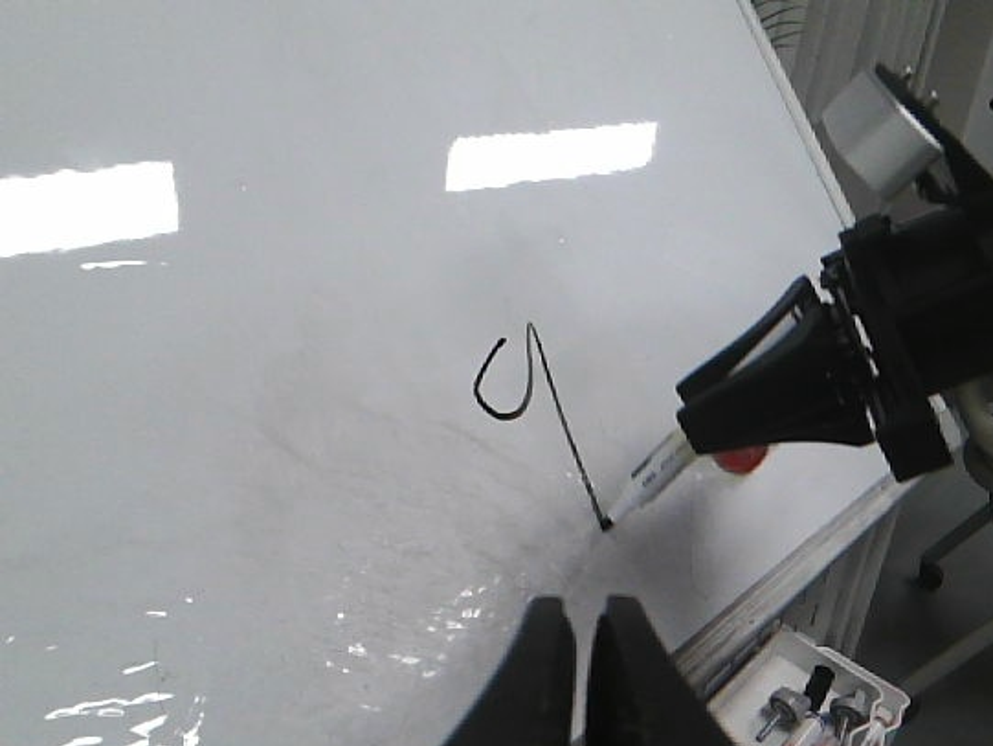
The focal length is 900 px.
### How far forward of the tool tip is the marker @ x=670, y=454, along the tool axis?
28.5 centimetres.

### Should the end effector go left or right so it's aligned with the marker @ x=670, y=454?
Right.

